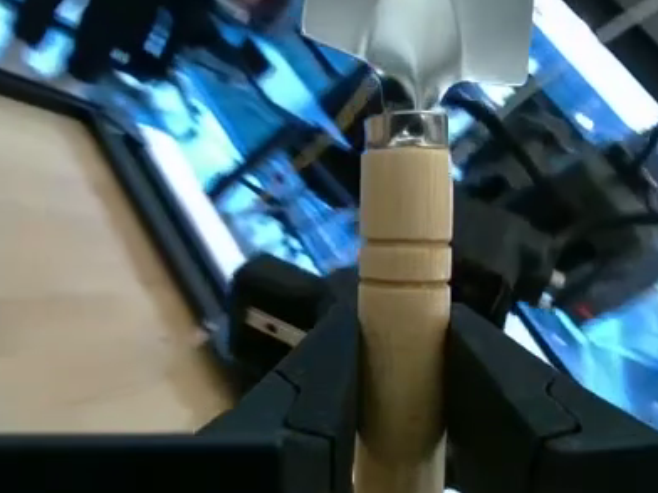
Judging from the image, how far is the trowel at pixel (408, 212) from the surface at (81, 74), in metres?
That's roughly 2.712 metres.

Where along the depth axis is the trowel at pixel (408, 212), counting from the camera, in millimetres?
Roughly 92 millimetres.

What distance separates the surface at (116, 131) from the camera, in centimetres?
It's roughly 67.5 centimetres from the lens.

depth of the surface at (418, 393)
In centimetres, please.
I'd say 9.2 centimetres.

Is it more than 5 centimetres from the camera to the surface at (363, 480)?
yes

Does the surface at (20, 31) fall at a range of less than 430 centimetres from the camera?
yes

